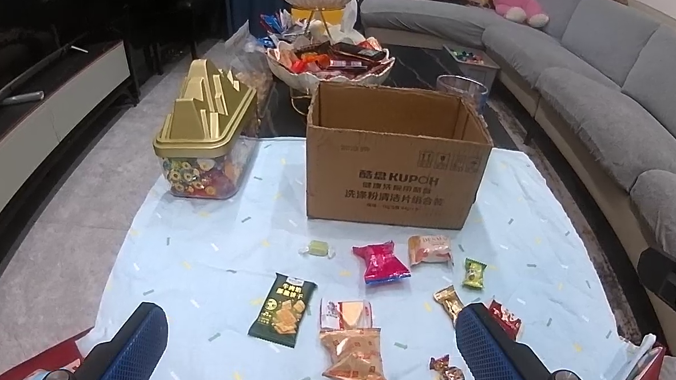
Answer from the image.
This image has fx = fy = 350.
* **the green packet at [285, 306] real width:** 48 millimetres
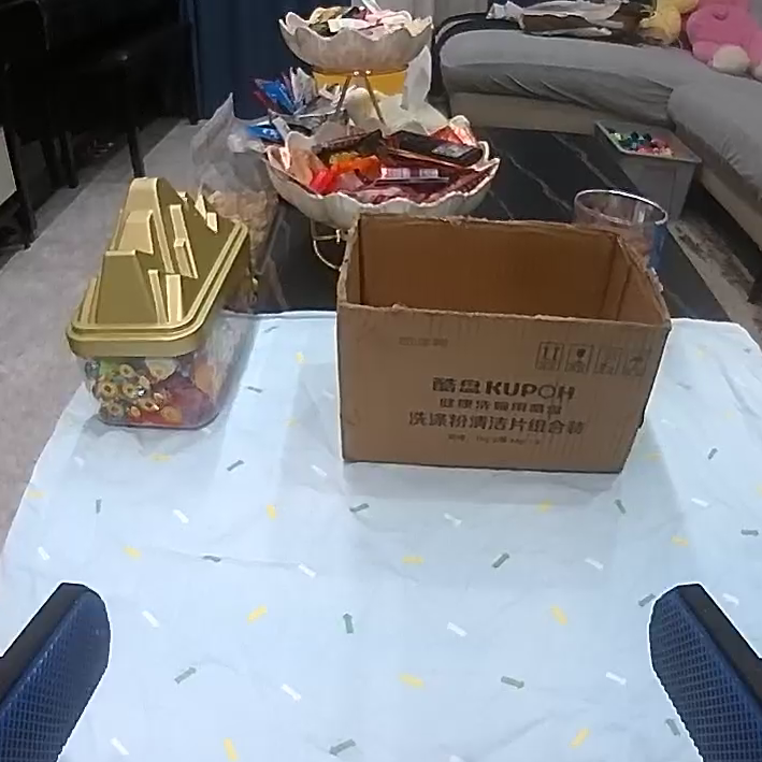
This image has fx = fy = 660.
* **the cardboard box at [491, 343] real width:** 229 millimetres
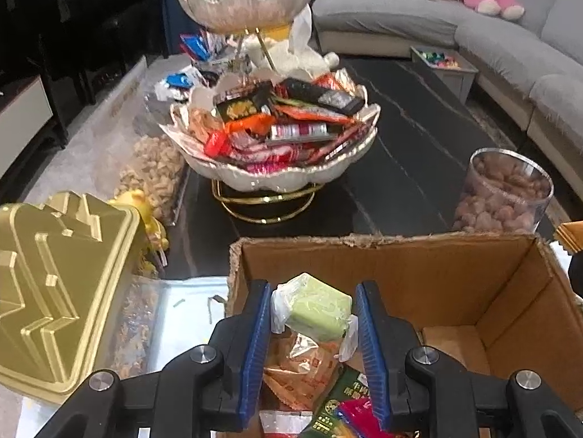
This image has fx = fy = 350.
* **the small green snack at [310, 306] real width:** 26 millimetres
